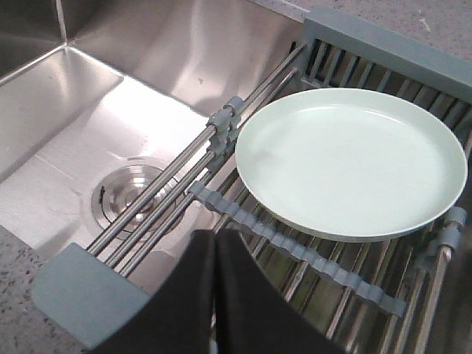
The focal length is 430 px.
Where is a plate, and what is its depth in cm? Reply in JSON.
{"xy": [350, 165], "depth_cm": 35.7}
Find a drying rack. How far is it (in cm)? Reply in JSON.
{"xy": [333, 55], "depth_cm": 42.0}
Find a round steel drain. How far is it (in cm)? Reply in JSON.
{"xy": [117, 191], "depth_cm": 48.7}
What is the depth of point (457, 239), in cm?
28.2
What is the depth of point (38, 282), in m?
0.20
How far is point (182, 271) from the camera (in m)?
0.09
